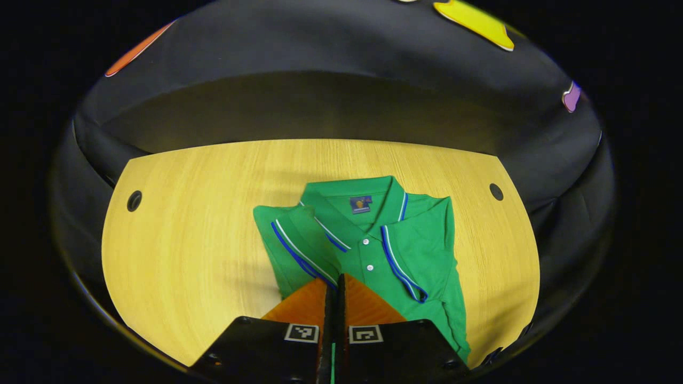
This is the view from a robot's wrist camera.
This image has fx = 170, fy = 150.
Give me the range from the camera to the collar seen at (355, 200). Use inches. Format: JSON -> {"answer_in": 9.8}
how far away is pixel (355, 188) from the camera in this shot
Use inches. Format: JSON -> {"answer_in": 10.0}
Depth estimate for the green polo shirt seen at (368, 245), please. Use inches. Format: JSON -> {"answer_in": 8.3}
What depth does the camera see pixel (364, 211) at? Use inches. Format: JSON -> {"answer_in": 9.5}
